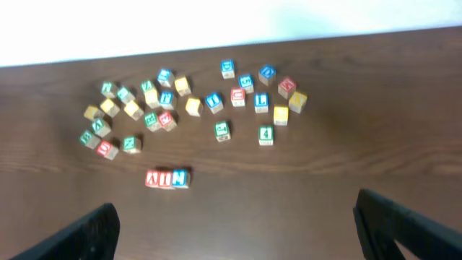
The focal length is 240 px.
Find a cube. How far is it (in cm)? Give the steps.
Pixel: (214, 102)
Opposite edges: (210, 94), (219, 110)
Size in pixels = √((219 - 210)² + (110 - 94)²) = 18 px
Actual size ≈ 4.3 cm
Distance = focal length · actual size / size in pixels = 240 · 4.3 / 18 = 57.3 cm
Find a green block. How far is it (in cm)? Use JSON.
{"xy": [221, 129], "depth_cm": 51.9}
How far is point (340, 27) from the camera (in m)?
0.574
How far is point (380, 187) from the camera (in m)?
0.450
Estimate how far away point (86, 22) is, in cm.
59.5
